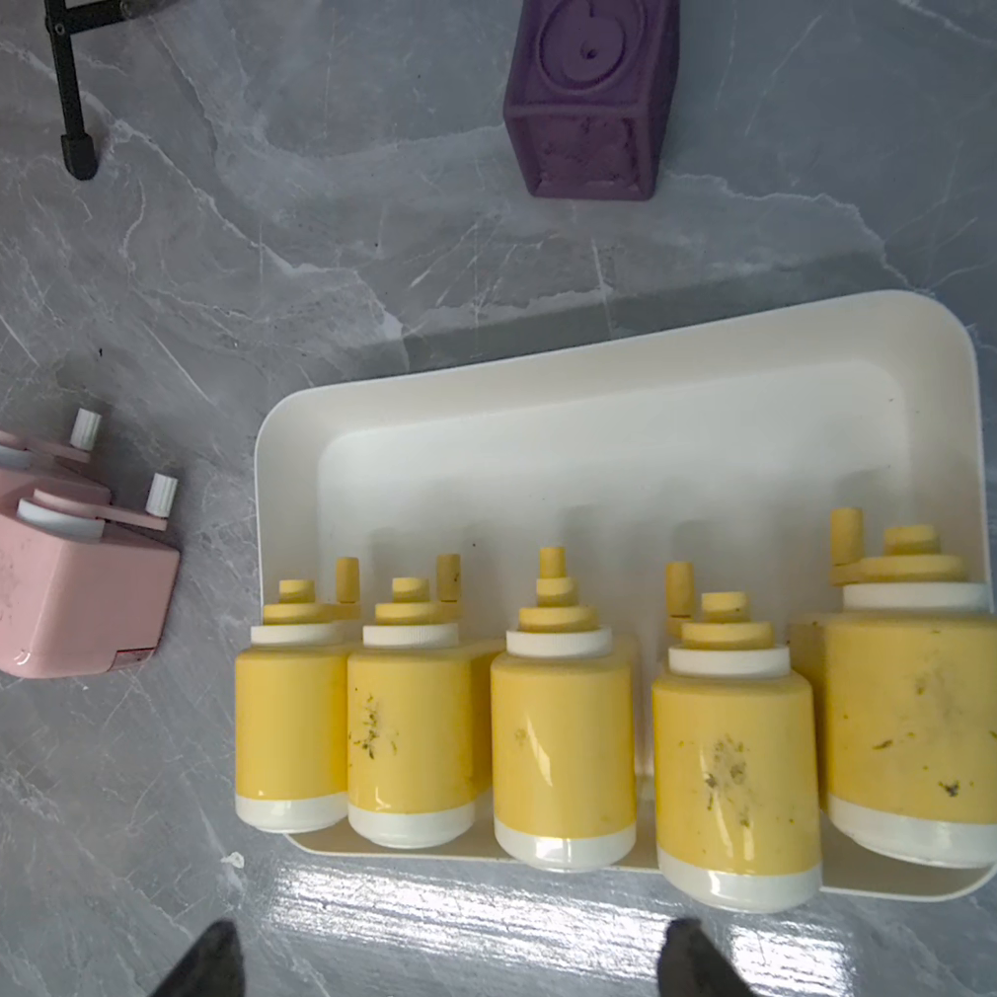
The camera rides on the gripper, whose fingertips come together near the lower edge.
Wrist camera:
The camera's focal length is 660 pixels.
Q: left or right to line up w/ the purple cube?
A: Right.
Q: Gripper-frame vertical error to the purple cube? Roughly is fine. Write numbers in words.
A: Five inches up.
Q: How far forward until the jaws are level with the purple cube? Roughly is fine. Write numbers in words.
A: Nine inches.
